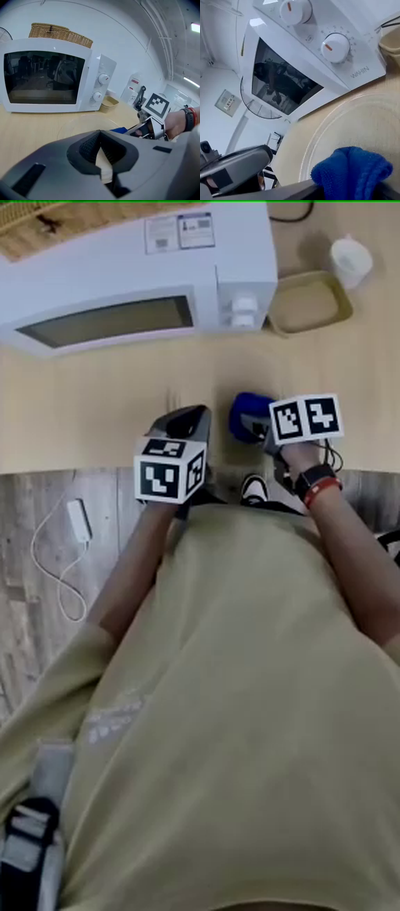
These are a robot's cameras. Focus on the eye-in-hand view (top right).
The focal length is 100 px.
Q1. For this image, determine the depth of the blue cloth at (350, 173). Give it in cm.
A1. Approx. 6.6 centimeters

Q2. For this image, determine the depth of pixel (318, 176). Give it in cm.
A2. Approx. 7.2 centimeters

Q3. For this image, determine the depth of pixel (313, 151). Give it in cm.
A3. Approx. 21.2 centimeters

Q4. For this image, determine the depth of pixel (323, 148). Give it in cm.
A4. Approx. 19.0 centimeters

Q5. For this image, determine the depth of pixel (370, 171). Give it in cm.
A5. Approx. 5.5 centimeters

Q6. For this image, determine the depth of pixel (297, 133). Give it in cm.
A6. Approx. 40.9 centimeters

